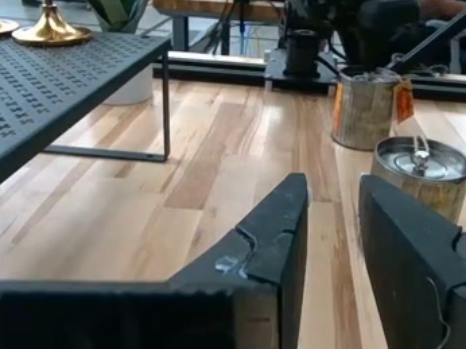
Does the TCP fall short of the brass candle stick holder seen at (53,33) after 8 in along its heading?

yep

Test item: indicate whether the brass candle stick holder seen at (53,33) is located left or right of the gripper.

left

